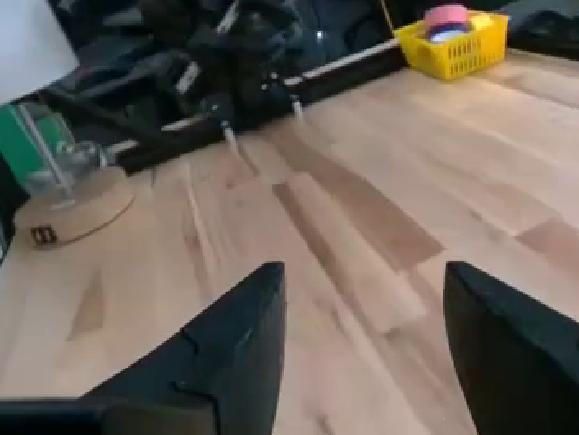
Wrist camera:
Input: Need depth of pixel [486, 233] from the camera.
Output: Around 39.4cm
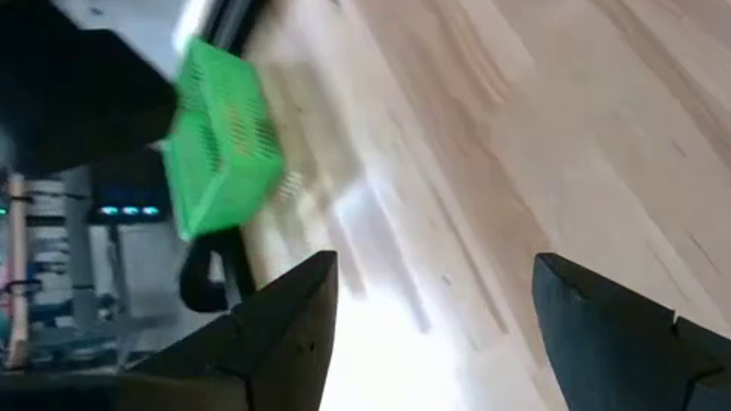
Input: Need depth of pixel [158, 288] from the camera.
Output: Around 335.4cm
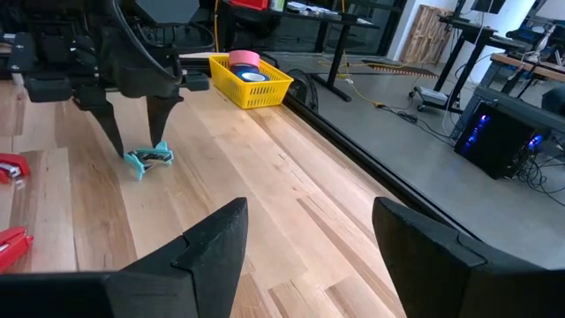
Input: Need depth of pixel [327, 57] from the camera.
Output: Around 445.2cm
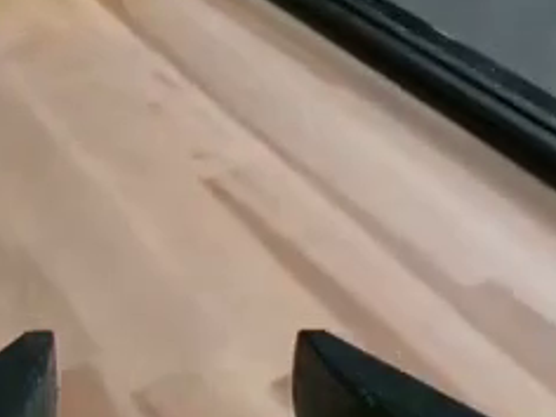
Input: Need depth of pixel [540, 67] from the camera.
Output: Around 214.5cm
